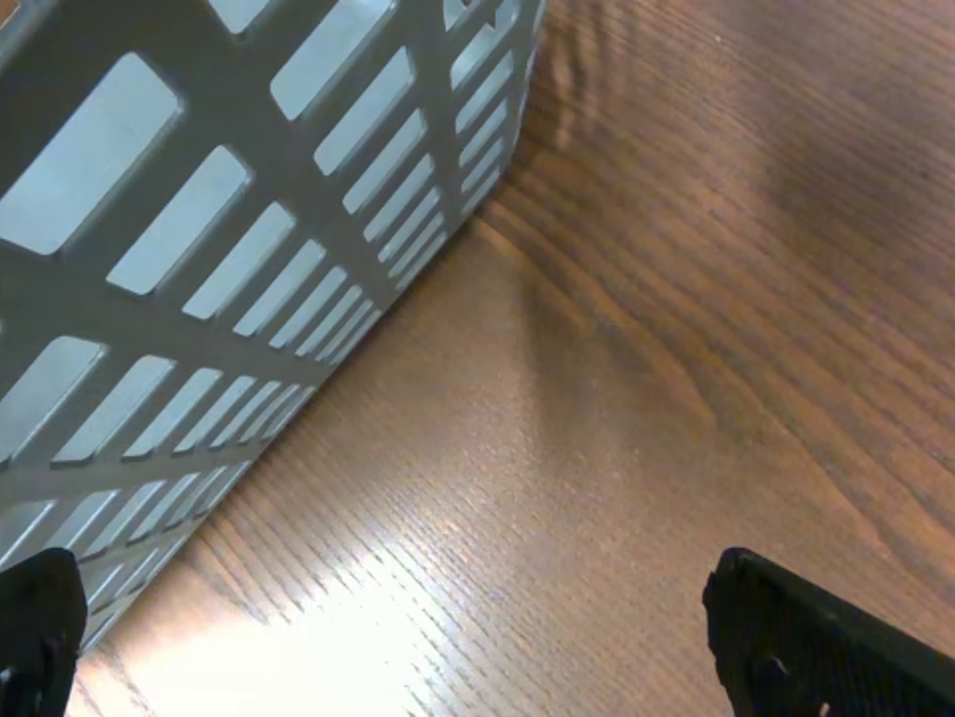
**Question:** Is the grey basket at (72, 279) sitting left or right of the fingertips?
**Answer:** Left.

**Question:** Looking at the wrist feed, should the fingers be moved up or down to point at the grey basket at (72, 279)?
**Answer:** Up.

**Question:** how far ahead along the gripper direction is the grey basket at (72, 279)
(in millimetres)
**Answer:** 12 mm.

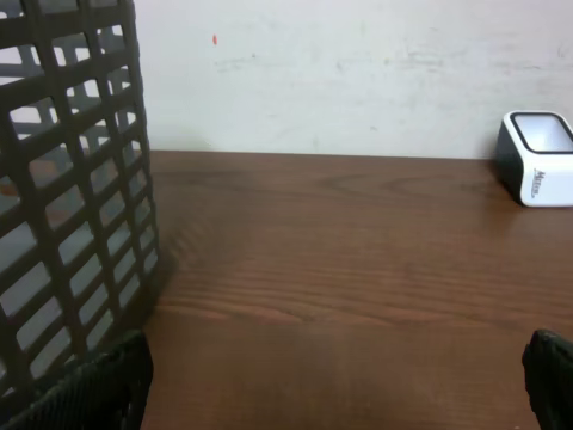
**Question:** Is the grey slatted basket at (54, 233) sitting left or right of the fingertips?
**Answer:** Left.

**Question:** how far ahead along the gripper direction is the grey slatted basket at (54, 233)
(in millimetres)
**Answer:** 94 mm.

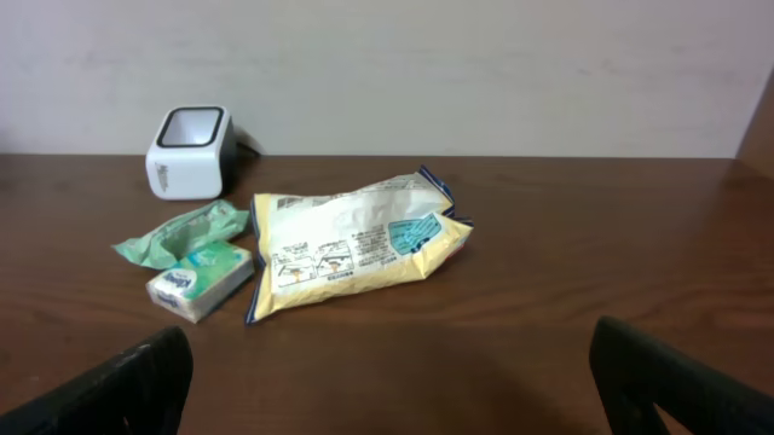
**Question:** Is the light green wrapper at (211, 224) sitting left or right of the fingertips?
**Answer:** Left.

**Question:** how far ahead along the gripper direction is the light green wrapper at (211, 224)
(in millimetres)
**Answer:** 281 mm.

